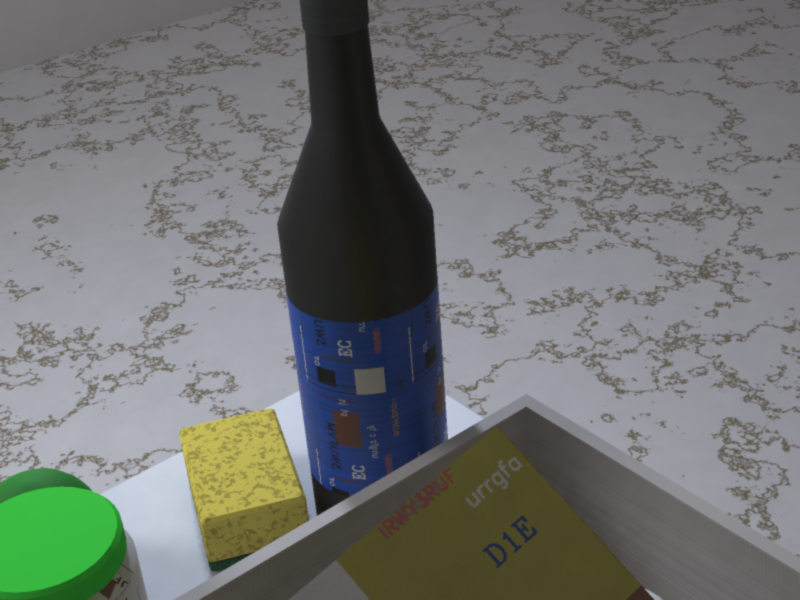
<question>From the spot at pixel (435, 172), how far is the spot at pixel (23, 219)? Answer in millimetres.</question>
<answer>833 mm.</answer>
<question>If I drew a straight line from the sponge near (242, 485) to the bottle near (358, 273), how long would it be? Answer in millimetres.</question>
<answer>161 mm.</answer>
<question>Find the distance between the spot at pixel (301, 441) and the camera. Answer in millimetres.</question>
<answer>786 mm.</answer>
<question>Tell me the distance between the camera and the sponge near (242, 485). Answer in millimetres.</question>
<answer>698 mm.</answer>
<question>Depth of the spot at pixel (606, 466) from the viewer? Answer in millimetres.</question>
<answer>642 mm.</answer>
